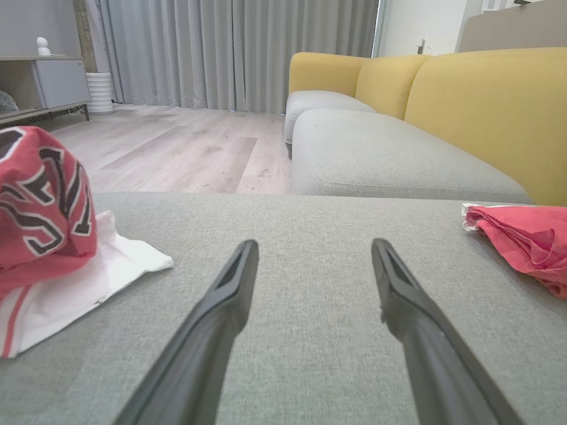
Q1. What distance separates pixel 46,320 from the camera? Use a full sentence.
A1. Judging by eye, pixel 46,320 is 0.22 metres from the camera.

Q2. Is it the yellow backrest at 537,112 or pixel 300,110 that's farther from the camera? Use a full sentence.
A2. Between the yellow backrest at 537,112 and pixel 300,110, the object deeper in the scene is pixel 300,110.

Q3. Is it the case that pixel 447,159 is closer to the camera than pixel 251,63? (Y/N)
A3. Y

Q4. What's the depth of pixel 69,82 in this frame? Use a full sentence.
A4. The depth at pixel 69,82 is 2.36 metres.

Q5. Please report the distance between the lens and pixel 246,65. Use a full sentence.
A5. In this image, the depth of pixel 246,65 is roughly 3.41 metres.

Q6. Length of the straight line joining pixel 447,159 and the yellow backrest at 537,112? Use a full sentence.
A6. The distance of pixel 447,159 from the yellow backrest at 537,112 is about 0.26 metres.

Q7. Between pixel 46,320 and pixel 372,217, what's the distance? Use a full sentence.
A7. Pixel 46,320 and pixel 372,217 sit about 0.33 metres from each other.

Q8. How far back from the lens is pixel 372,217? Use a full sentence.
A8. Pixel 372,217 is at a depth of 0.37 metres.

